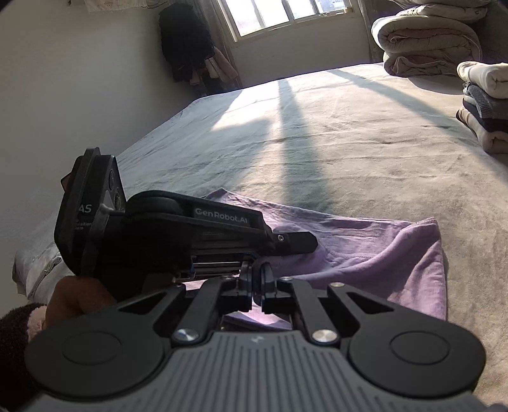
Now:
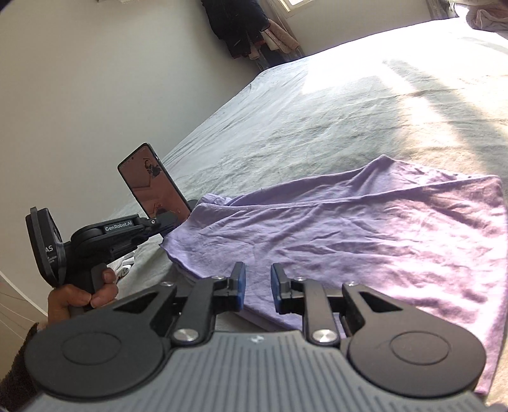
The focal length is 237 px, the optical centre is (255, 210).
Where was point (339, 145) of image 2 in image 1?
[205, 179]
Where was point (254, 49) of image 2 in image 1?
[195, 75]
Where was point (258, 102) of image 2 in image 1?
[179, 132]
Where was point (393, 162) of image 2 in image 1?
[225, 192]
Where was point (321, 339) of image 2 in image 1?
on the gripper
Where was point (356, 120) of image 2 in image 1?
[226, 160]
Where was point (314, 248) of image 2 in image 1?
hidden
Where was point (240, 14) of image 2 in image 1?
[189, 40]
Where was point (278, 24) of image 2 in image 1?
[222, 53]
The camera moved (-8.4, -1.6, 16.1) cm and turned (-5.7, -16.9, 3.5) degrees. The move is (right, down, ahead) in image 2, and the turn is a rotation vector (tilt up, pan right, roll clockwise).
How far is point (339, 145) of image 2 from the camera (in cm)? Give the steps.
In image 1: (205, 179)
Lens distortion: too large to triangulate
Depth by eye ≈ 30.8 cm
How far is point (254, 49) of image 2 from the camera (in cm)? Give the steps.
In image 1: (195, 75)
Lens distortion: too large to triangulate
Depth by eye ≈ 204.1 cm
